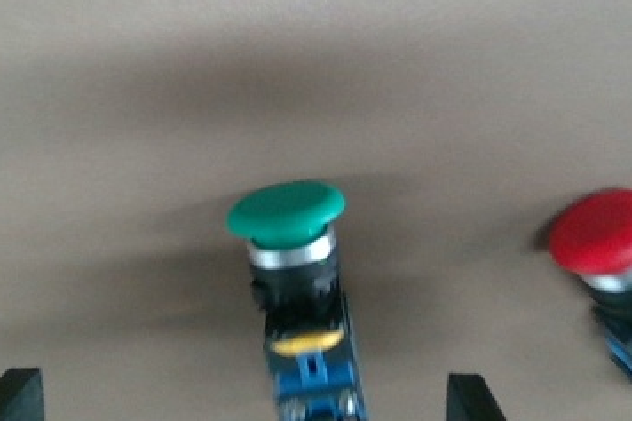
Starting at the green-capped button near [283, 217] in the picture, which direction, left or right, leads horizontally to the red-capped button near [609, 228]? Right.
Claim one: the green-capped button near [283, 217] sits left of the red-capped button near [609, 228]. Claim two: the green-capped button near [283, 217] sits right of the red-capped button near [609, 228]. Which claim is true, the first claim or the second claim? The first claim.
